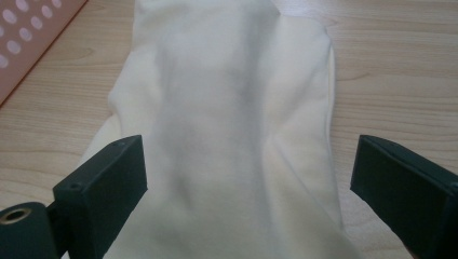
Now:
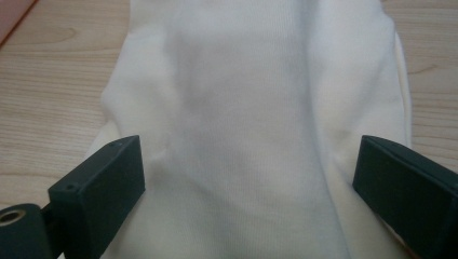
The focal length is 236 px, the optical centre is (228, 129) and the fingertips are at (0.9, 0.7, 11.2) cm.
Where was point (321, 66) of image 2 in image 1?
[270, 73]
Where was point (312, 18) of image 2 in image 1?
[269, 38]
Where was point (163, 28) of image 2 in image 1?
[155, 47]
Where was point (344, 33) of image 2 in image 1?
[293, 49]
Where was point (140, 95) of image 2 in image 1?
[137, 95]
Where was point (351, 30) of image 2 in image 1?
[299, 47]
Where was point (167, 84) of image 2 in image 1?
[155, 87]
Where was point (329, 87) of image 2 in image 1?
[274, 88]
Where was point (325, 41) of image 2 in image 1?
[276, 55]
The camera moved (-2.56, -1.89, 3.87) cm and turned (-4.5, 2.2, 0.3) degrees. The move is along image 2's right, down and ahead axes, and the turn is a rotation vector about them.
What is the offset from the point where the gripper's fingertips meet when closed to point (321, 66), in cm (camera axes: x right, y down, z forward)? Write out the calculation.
In image 1: (270, 73)
Lens distortion: small
Without the rotation = (270, 73) rotated by (4.5, -2.2, -0.3) degrees = (261, 53)
Shift in x = 261 - 321 = -60 px
Pixels from centre = 261 - 228 = 33 px
Depth = (focal length · move right - pixels from centre · move ahead) / shift = (236 · (-2.56) - 33 · 3.87) / (-60) = (-604.16 - 127.71) / (-60) = -731.87 / (-60) = 12.2 cm
Right of the camera = (x - centre x) · depth / focal length = (321 - 228) · 12.2 / 236 = 4.8 cm
Down from the camera = (y - centre y) · depth / focal length = (66 - 129) · 12.2 / 236 = -3.3 cm
Offset = (right, down, depth) - fingertips = (4.8, -3.3, 12.2) - (0.9, 0.7, 11.2) = (3.9, -4.0, 1.0) cm
Between the fingers? no
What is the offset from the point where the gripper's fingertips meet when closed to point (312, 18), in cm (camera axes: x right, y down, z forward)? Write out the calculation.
In image 1: (269, 38)
Lens distortion: small
Without the rotation = (269, 38) rotated by (4.5, -2.2, -0.3) degrees = (260, 16)
Shift in x = 260 - 312 = -52 px
Pixels from centre = 260 - 228 = 32 px
Depth = (focal length · move right - pixels from centre · move ahead) / shift = (236 · (-2.56) - 32 · 3.87) / (-52) = (-604.16 - 123.84) / (-52) = -728 / (-52) = 14.0 cm
Right of the camera = (x - centre x) · depth / focal length = (312 - 228) · 14.0 / 236 = 5.0 cm
Down from the camera = (y - centre y) · depth / focal length = (18 - 129) · 14.0 / 236 = -6.6 cm
Offset = (right, down, depth) - fingertips = (5.0, -6.6, 14.0) - (0.9, 0.7, 11.2) = (4.1, -7.3, 2.8) cm
Between the fingers? no
